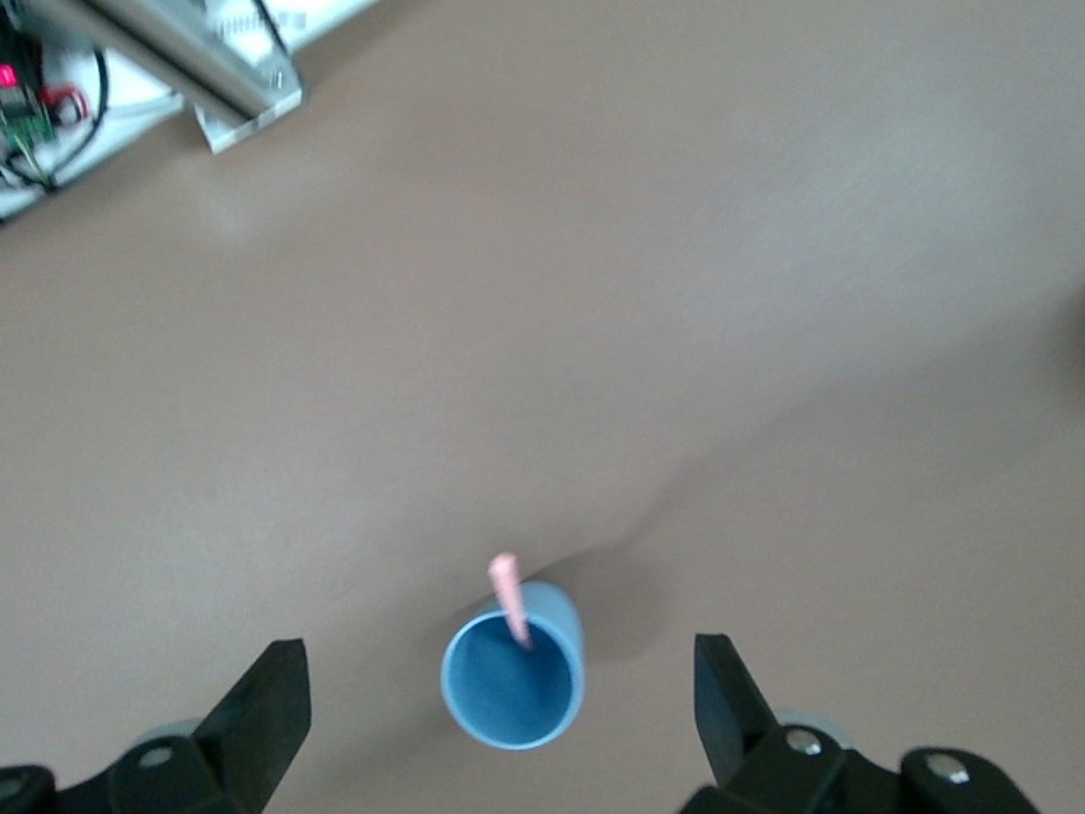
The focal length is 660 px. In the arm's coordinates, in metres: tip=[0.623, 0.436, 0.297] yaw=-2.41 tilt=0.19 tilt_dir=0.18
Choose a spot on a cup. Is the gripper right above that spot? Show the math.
Cup: at (514, 689)
Going straight down, the gripper lands at: (596, 488)
Offset right in the picture: about -0.049 m
Offset up in the picture: about -0.120 m
Picture right, in the arm's axes = (cos(yaw), sin(yaw)) = (cos(-2.41), sin(-2.41)) = (-0.744, -0.668)
Picture up, in the arm's axes = (-sin(yaw), cos(yaw)) = (0.668, -0.744)
Move = offset right * picture right + offset up * picture up = -0.049 * (-0.744, -0.668) + (-0.120) * (0.668, -0.744) = (-0.044, 0.122) m
Target = tip + move = (0.623, 0.436) + (-0.044, 0.122) = (0.579, 0.558) m
Length of the move = sqrt((-0.044)^2 + 0.122^2) = 0.130 m
Lined up (within 0.02 m)? 0.130 >= 0.02, so no
